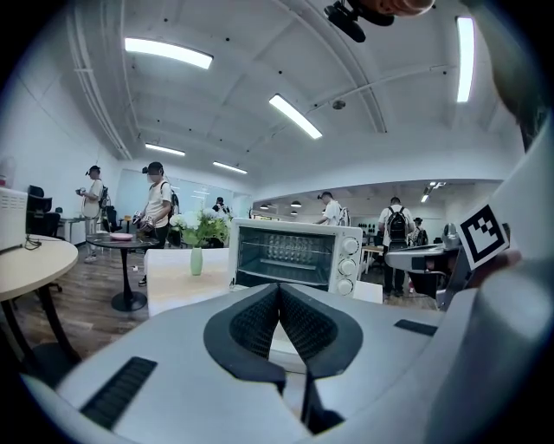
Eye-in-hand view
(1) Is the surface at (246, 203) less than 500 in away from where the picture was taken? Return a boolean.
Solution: true
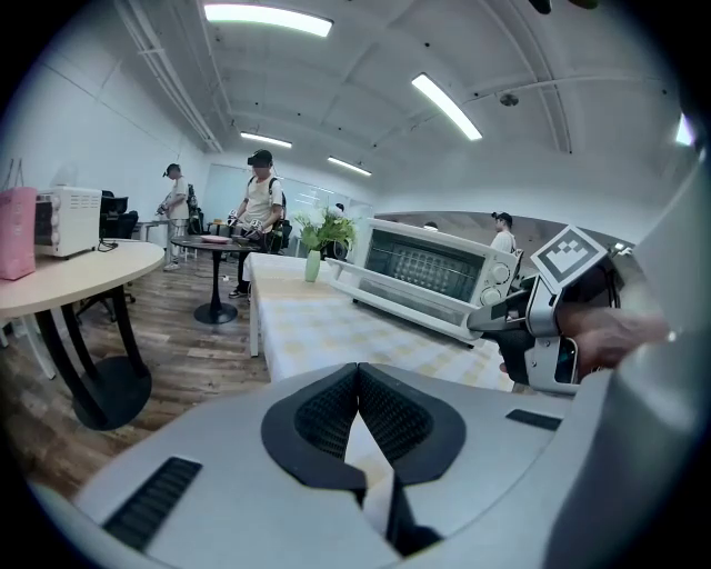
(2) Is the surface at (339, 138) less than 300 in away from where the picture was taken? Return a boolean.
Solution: true
